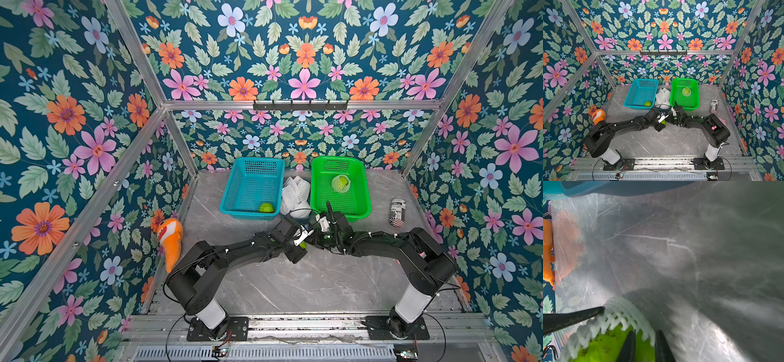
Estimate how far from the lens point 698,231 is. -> ~11.1 cm
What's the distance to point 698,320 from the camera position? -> ~12.2 cm
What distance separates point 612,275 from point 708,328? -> ~13.8 cm
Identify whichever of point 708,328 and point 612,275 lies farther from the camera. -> Point 612,275
